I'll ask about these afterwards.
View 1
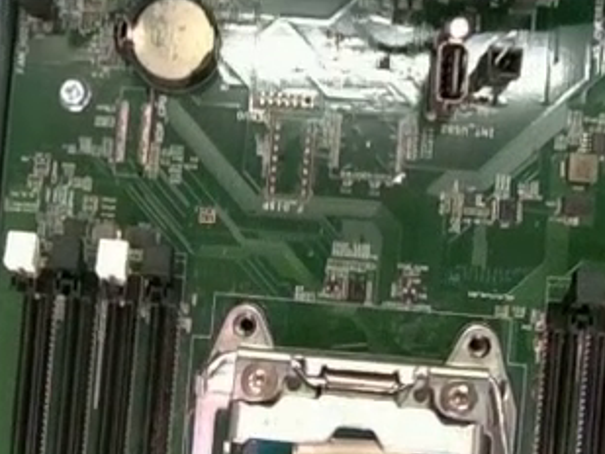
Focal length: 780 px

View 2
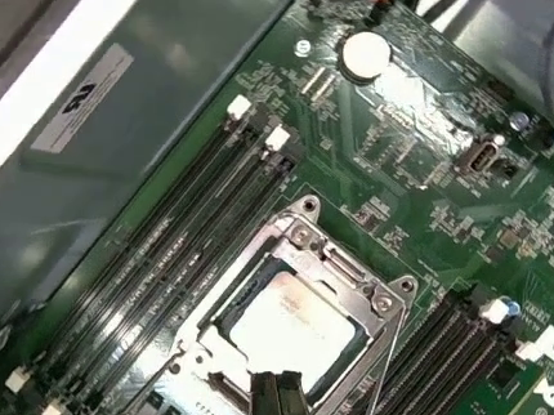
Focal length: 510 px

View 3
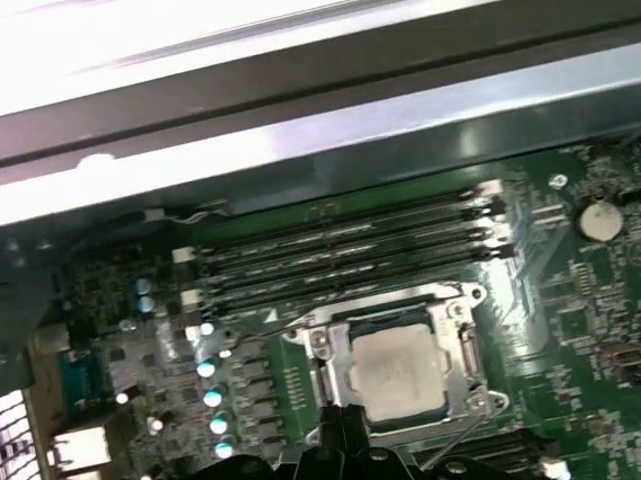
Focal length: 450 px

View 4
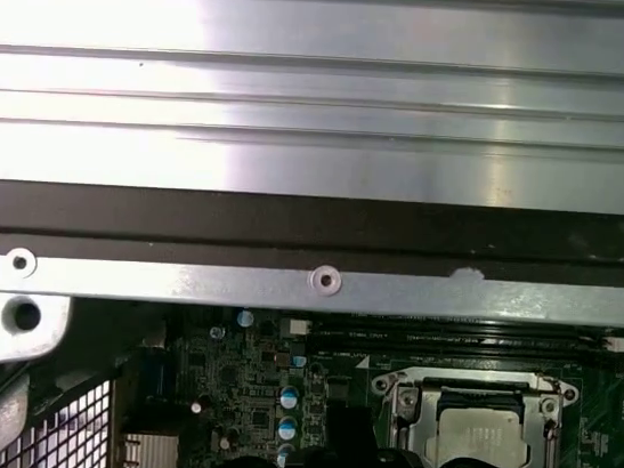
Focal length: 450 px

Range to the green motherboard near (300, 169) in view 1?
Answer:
193 millimeters
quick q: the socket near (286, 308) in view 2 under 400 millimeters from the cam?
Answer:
Yes
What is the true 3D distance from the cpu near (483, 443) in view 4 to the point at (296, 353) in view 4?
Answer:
102 millimeters
